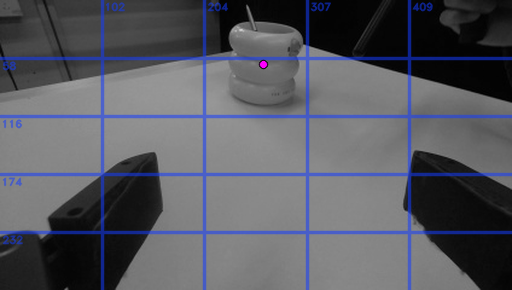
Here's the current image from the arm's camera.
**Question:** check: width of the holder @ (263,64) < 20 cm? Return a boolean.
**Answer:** true

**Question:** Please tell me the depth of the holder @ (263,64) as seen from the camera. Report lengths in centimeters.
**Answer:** 34.5

